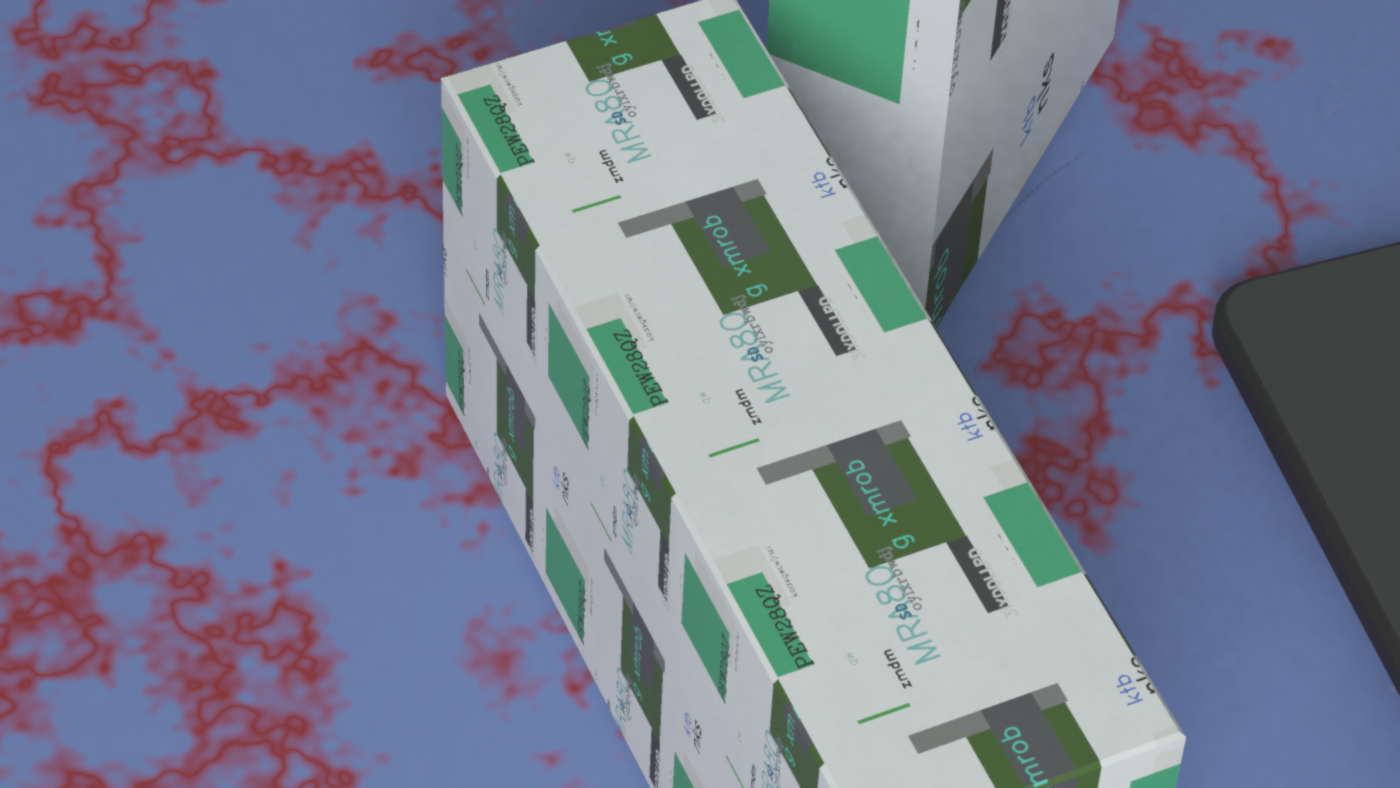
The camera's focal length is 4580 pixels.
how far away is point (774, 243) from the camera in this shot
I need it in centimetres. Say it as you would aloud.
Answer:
Seventy-five centimetres.
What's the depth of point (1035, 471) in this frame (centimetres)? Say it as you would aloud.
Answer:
Eighty-three centimetres.
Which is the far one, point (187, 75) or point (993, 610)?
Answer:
Point (187, 75).
